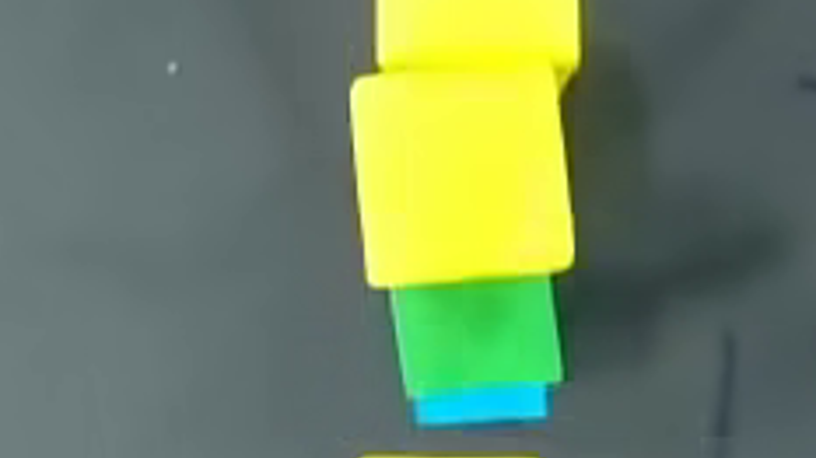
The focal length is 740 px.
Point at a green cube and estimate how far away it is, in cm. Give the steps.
Location: (467, 337)
Opposite edges: (398, 344), (555, 327)
Size in the image = √((555 − 398)² + (344 − 327)²) = 158 px
Physical size ≈ 2.9 cm
Depth = focal length × physical size ÷ size in the image = 740 × 2.9 ÷ 158 = 13.6 cm
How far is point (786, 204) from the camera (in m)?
0.195
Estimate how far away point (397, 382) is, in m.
0.197
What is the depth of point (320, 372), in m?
0.198
